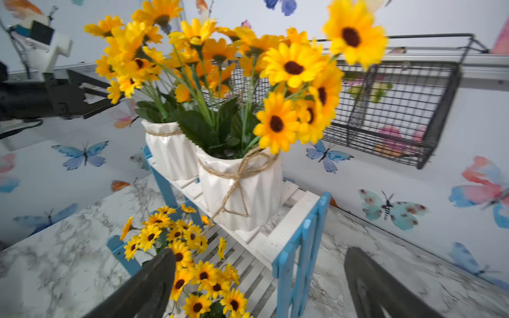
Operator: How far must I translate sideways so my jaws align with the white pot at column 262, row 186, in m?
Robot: 0.005 meters to the right
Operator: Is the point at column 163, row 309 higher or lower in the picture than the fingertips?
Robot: lower
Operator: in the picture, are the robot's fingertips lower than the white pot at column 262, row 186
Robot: yes
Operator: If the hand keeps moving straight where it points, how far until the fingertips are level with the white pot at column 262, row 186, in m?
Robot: about 0.071 meters
